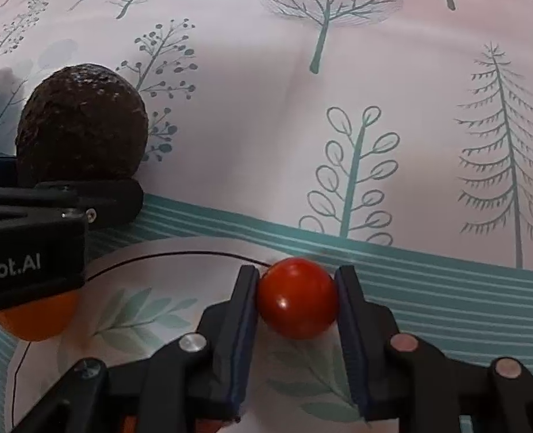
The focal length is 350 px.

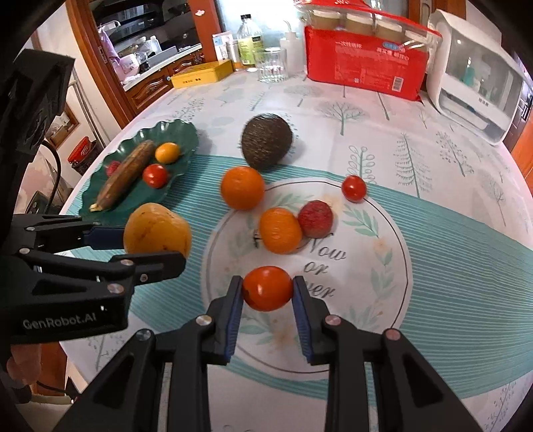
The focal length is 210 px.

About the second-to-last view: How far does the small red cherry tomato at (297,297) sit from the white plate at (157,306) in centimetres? Estimated: 6.4 centimetres.
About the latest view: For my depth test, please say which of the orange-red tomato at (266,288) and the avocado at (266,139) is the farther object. The avocado is the farther one.
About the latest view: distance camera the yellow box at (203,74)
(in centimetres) Around 44.3 centimetres.
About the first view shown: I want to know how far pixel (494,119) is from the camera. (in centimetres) Maybe 15.2 centimetres.
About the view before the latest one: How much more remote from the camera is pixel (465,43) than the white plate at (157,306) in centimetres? 3.7 centimetres, approximately.
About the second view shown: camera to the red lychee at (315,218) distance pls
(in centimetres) The red lychee at (315,218) sits about 17.2 centimetres away.
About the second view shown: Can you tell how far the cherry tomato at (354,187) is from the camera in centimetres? I'd estimate 18.9 centimetres.
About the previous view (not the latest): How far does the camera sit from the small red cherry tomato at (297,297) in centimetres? Roughly 10.6 centimetres.
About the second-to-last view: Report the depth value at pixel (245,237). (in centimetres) Pixel (245,237) sits about 14.5 centimetres away.
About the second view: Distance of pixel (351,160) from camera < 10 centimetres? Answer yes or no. no
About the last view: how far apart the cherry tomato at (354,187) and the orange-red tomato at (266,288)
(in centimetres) Just about 14.2 centimetres.
